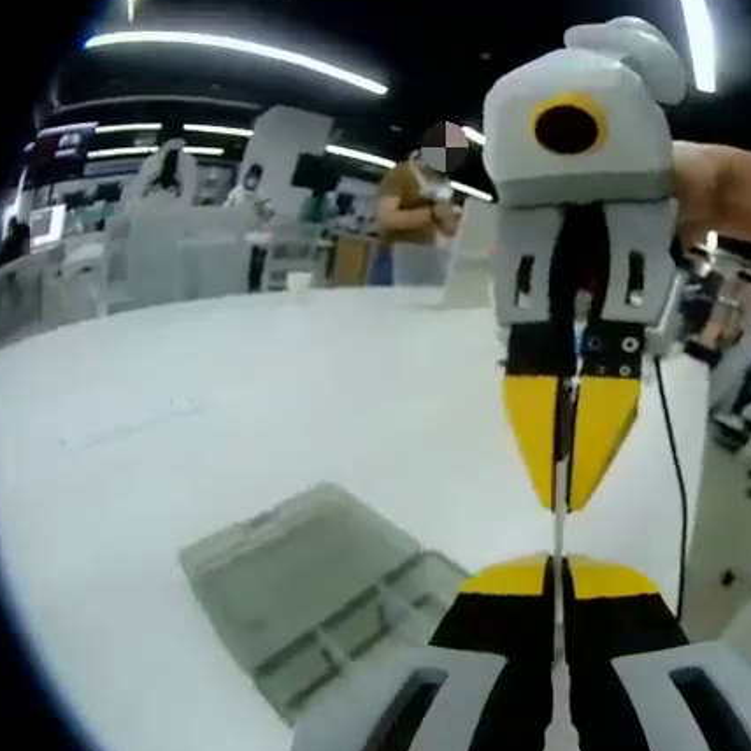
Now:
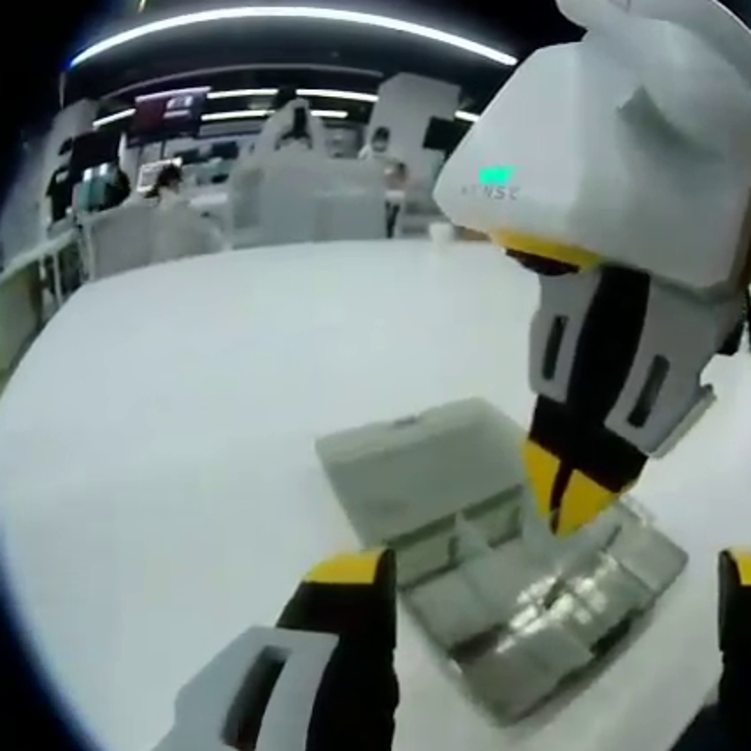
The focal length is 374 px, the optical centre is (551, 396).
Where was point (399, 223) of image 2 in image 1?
[267, 270]
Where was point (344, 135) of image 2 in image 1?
[219, 174]
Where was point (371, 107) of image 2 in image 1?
[245, 143]
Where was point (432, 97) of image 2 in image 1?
[304, 131]
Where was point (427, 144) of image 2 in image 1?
[295, 182]
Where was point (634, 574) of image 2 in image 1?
hidden
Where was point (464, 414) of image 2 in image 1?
[316, 503]
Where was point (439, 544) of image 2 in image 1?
[313, 656]
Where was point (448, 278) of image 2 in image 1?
[304, 334]
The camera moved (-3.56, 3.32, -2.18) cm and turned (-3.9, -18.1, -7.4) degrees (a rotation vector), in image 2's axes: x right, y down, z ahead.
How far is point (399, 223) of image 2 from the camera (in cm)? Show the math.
Match in image 1: (267, 270)
Lens distortion: too large to triangulate
Depth by eye ≈ 252.9 cm
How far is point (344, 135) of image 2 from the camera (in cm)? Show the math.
Match in image 1: (219, 174)
Lens distortion: too large to triangulate
Depth by eye ≈ 310.9 cm
